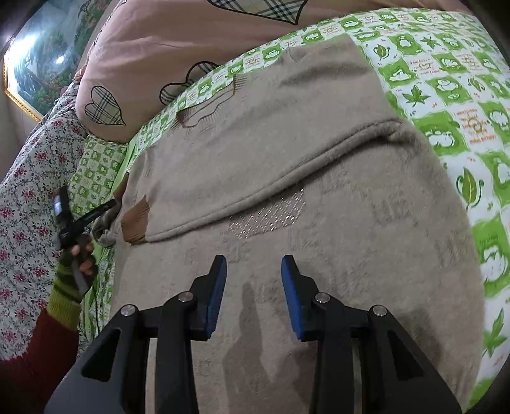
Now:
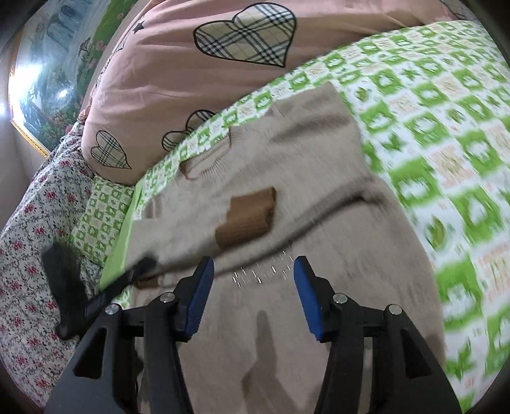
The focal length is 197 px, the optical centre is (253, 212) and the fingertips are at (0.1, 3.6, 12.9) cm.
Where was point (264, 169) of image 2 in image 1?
[271, 112]
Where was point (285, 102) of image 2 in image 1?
[298, 49]
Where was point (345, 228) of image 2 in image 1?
[369, 168]
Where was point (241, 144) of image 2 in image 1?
[246, 90]
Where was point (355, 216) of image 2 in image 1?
[380, 157]
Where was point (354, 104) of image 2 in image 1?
[372, 58]
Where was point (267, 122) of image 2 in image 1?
[276, 69]
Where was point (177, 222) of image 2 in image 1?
[169, 172]
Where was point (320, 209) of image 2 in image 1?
[339, 147]
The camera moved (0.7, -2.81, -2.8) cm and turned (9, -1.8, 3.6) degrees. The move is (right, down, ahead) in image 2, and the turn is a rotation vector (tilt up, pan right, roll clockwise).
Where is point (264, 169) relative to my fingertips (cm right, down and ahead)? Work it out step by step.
Match in image 1: (271, 112)
Lens distortion: too large to triangulate
Depth by eye ~ 25.0 cm
Right of the camera = (x - centre x) * depth / focal length = (264 - 253) * 25.0 / 197 = 1.4 cm
Down from the camera = (y - centre y) * depth / focal length = (169 - 212) * 25.0 / 197 = -5.5 cm
From the fingertips = (right, down, depth) - fingertips = (1.4, -5.5, 25.0) - (0.1, 3.6, 12.9) = (1.3, -9.1, 12.1) cm
If I closed now, would that point be between the fingertips? no
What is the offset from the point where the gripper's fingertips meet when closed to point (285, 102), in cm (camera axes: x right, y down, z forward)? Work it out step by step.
Match in image 1: (298, 49)
Lens distortion: too large to triangulate
Depth by eye ~ 23.6 cm
Right of the camera ~ 4.3 cm
Down from the camera ~ -15.0 cm
From the fingertips = (right, down, depth) - fingertips = (4.3, -15.0, 23.6) - (0.1, 3.6, 12.9) = (4.2, -18.6, 10.7) cm
If I closed now, would that point be between the fingertips? no
